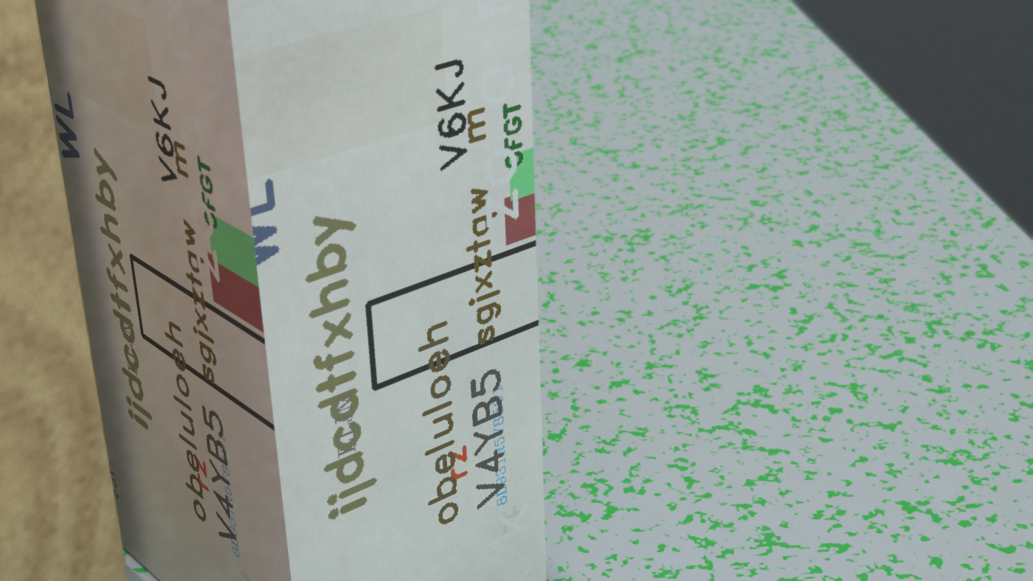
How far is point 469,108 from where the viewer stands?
0.328m

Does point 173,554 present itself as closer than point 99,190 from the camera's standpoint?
No

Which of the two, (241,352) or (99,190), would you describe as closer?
(241,352)

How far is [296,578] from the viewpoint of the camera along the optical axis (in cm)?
33.8

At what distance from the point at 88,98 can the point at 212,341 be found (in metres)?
0.058

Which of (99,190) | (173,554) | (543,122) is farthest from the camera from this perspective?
(543,122)

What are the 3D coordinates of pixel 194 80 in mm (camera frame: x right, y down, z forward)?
(-59, -38, 305)

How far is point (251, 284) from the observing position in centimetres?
31.2

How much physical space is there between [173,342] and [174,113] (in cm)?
5.6

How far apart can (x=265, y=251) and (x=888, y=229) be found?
1.039 ft

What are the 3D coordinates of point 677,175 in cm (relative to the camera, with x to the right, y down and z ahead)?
(6.0, -4.3, 62.4)

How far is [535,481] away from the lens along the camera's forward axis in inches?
14.78

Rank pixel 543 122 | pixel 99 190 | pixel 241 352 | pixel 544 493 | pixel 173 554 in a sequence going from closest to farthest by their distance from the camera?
pixel 241 352
pixel 99 190
pixel 173 554
pixel 544 493
pixel 543 122

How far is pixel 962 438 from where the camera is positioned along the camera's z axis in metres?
0.446

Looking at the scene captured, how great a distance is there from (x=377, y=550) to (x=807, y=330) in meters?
0.199

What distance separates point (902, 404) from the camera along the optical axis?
46.4cm

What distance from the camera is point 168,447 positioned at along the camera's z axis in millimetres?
368

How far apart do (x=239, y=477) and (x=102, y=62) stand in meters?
0.089

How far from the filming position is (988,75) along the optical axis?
2972 millimetres

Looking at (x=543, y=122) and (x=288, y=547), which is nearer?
(x=288, y=547)

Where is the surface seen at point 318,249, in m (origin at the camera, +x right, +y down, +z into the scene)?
(-0.037, -0.008, 0.315)

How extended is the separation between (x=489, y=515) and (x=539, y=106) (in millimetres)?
354

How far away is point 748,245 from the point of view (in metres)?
0.564
